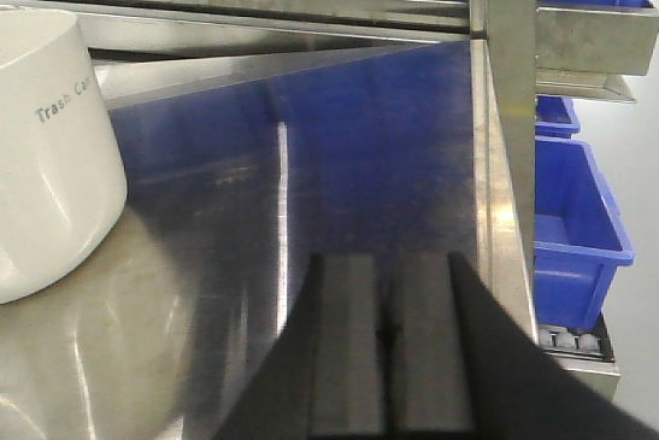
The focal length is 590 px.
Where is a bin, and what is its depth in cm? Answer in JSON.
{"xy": [47, 164], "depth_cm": 28.9}
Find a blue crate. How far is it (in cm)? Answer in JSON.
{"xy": [578, 213], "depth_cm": 118.0}
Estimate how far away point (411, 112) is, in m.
0.449
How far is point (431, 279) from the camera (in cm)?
10.3
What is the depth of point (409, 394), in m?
0.079
